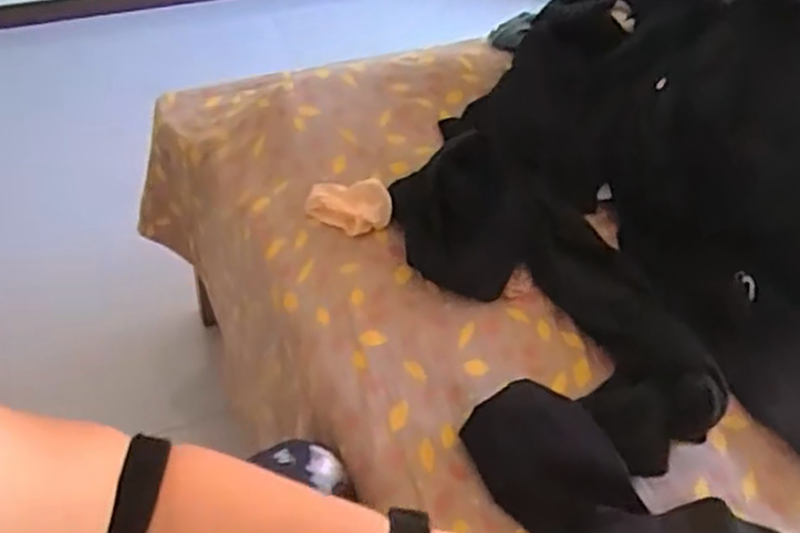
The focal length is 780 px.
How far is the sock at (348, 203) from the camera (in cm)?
88.6
